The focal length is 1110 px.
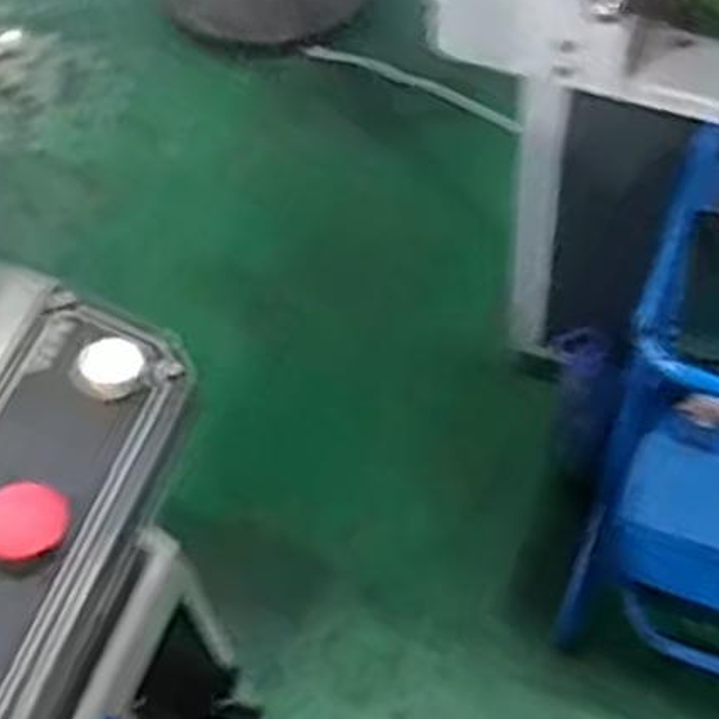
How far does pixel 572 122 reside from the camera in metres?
1.32

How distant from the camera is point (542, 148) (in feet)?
4.13

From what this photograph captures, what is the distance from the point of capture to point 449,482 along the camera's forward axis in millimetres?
1525

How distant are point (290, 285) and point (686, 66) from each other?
1.04 metres

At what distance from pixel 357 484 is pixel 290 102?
74.2 cm

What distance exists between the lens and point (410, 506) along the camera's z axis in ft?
5.04

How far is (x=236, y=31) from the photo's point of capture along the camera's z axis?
2.05 meters

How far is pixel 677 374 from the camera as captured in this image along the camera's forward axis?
939 mm

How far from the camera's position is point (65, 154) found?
1.94 metres

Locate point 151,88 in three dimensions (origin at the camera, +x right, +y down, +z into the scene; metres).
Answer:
(-0.355, -0.473, 2.012)

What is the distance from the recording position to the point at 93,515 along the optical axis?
2.149ft

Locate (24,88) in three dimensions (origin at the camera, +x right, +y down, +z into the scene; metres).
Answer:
(-0.561, -0.461, 1.992)

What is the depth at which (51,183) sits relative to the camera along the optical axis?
1.91m

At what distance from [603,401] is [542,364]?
5.67 inches

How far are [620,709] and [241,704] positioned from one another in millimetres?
542

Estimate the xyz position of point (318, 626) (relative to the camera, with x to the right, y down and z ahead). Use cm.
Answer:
(-5.0, 35.8, 150.5)
